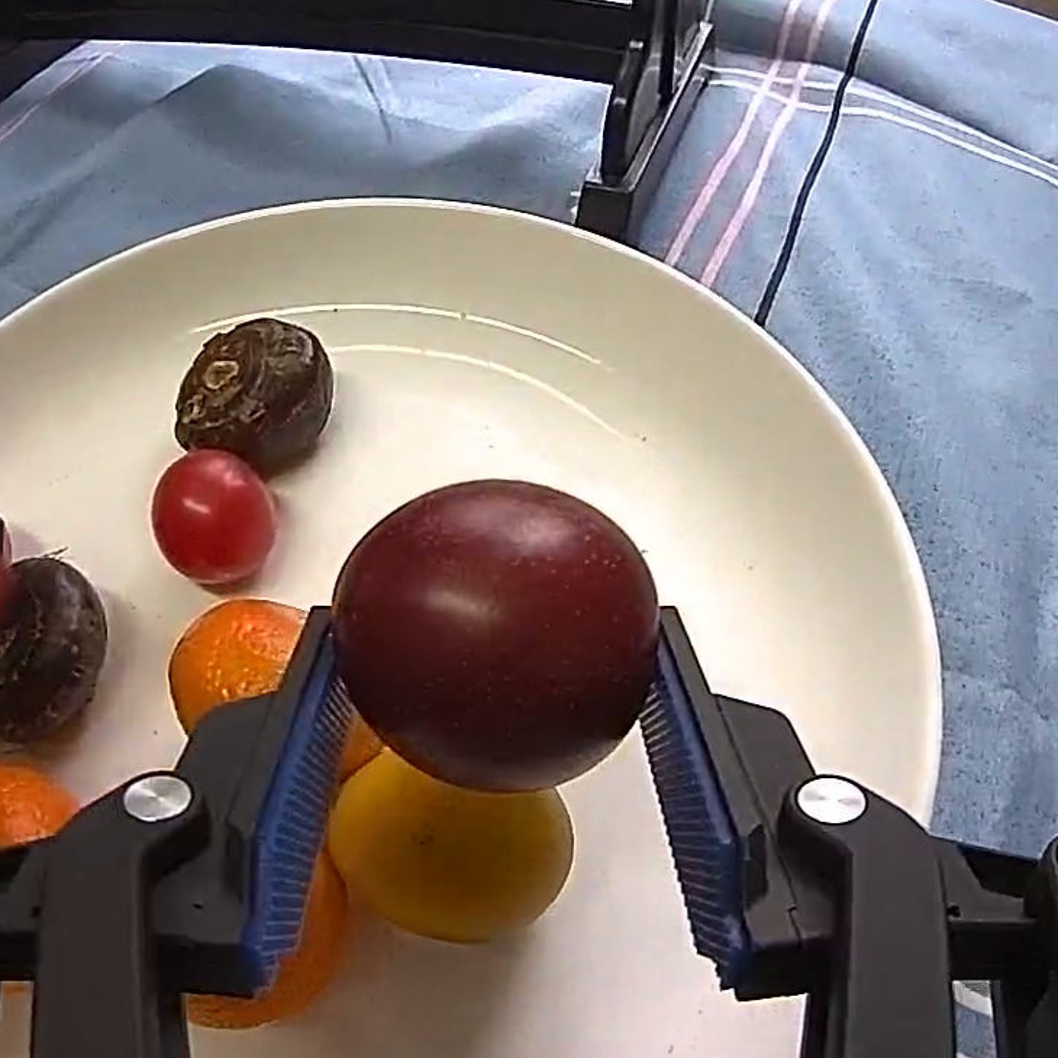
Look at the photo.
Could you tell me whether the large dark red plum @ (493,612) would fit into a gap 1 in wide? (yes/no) no
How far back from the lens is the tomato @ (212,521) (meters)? 0.19 m
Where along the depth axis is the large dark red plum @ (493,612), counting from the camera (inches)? 4 in
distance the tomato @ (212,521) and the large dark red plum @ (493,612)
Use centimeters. 11 cm
